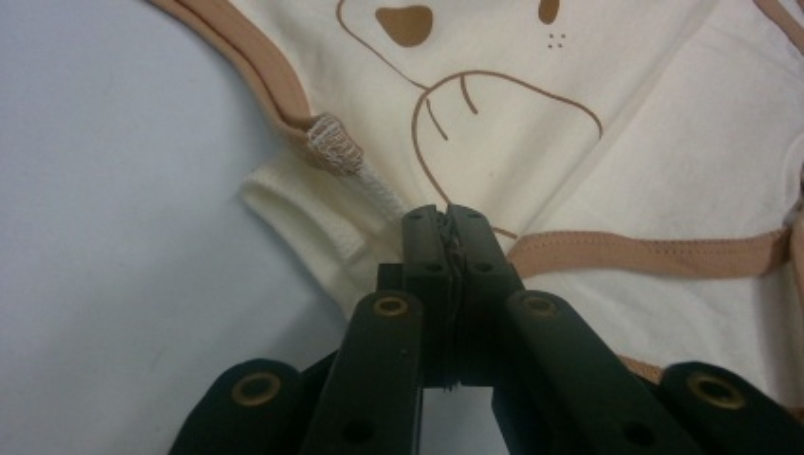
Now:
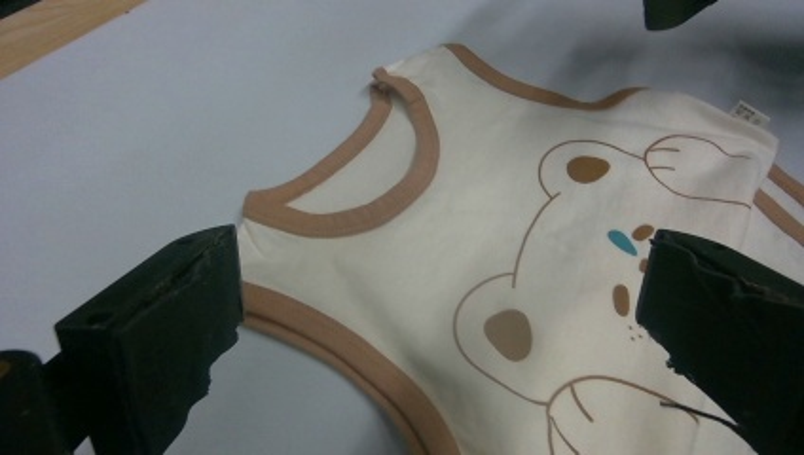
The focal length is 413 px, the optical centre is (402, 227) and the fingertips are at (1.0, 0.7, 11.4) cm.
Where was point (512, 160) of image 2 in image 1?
out of view
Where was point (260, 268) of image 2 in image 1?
out of view
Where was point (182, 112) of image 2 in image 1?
out of view
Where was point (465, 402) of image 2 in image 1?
[326, 62]
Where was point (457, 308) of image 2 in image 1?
out of view
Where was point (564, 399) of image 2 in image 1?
[450, 87]
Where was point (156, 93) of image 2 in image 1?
out of view
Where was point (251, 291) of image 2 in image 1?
out of view
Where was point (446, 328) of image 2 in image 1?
[330, 3]
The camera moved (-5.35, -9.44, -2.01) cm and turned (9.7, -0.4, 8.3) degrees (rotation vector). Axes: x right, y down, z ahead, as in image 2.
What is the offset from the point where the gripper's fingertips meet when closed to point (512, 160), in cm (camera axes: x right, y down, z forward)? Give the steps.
Same point in image 1: out of view, so can't triangulate
Estimated depth: about 23.1 cm
Right of the camera = (x - centre x) * depth / focal length = (512 - 402) * 23.1 / 413 = 6.2 cm
Down from the camera = (y - centre y) * depth / focal length = (160 - 227) * 23.1 / 413 = -3.7 cm
Offset = (right, down, depth) - fingertips = (6.2, -3.7, 23.1) - (1.0, 0.7, 11.4) = (5.2, -4.4, 11.7) cm
Between the fingers? no
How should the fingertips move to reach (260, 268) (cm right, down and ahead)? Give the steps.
Same point in image 1: out of view, so can't triangulate
Estimated depth: about 18.8 cm
Right of the camera = (x - centre x) * depth / focal length = (260 - 402) * 18.8 / 413 = -6.5 cm
Down from the camera = (y - centre y) * depth / focal length = (268 - 227) * 18.8 / 413 = 1.9 cm
Offset = (right, down, depth) - fingertips = (-6.5, 1.9, 18.8) - (1.0, 0.7, 11.4) = (-7.5, 1.2, 7.4) cm
Between the fingers? no
